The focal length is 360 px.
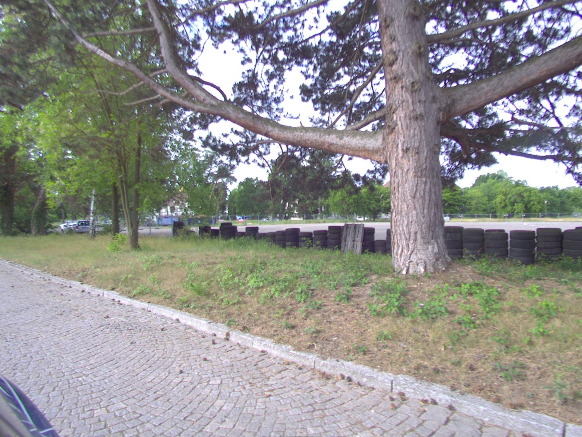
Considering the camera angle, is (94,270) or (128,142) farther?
(128,142)

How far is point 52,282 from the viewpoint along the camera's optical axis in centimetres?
967

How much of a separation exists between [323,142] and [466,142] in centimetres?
297

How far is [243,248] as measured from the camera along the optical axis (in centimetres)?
1457

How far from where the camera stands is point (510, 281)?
17.5 feet

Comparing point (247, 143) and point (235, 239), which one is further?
point (235, 239)

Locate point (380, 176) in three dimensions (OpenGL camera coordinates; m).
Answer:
(3.05, 1.40, -12.21)

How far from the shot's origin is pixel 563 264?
783 centimetres

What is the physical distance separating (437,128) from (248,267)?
16.8ft

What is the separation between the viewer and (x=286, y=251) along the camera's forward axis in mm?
13136

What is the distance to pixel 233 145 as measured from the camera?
1366 cm

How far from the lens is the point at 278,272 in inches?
328

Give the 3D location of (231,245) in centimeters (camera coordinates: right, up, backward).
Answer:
(-246, -111, -1535)

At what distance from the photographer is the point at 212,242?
17.2m

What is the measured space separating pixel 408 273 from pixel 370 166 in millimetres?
6892

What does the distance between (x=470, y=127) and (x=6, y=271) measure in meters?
14.2

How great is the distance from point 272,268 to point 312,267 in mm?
1214

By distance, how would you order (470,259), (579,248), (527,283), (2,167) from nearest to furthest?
(527,283) < (470,259) < (579,248) < (2,167)

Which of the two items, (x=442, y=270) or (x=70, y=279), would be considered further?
(x=70, y=279)

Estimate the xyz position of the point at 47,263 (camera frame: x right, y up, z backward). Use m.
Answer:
(-7.82, -1.41, -12.00)

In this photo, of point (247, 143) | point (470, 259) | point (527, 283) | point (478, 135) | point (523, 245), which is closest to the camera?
point (527, 283)

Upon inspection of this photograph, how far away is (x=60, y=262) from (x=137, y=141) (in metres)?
4.99

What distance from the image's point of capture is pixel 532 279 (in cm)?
561
